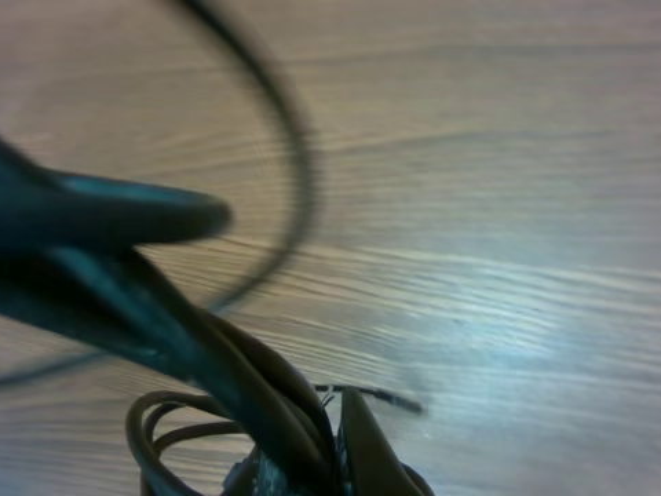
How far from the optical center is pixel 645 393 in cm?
29.6

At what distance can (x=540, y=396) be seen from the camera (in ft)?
1.032

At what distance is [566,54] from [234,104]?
13.26 inches

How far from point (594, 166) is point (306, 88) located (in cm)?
28.7

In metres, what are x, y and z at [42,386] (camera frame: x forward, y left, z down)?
(0.457, 0.294, 0.141)

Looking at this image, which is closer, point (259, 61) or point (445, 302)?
point (445, 302)

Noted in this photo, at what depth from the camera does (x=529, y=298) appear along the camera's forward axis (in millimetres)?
339

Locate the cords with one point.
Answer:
(163,324)

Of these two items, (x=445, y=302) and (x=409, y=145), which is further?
(x=409, y=145)

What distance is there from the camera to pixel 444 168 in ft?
1.300

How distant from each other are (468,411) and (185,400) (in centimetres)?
24.4

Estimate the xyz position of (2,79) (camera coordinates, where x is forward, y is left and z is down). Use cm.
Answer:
(66.6, 49.0, -25.2)

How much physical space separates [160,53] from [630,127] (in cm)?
53.1

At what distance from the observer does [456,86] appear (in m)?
0.421

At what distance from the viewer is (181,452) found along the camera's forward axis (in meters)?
0.385

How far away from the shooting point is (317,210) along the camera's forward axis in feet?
1.385

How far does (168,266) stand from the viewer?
0.455 m

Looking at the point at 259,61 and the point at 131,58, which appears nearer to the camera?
the point at 259,61
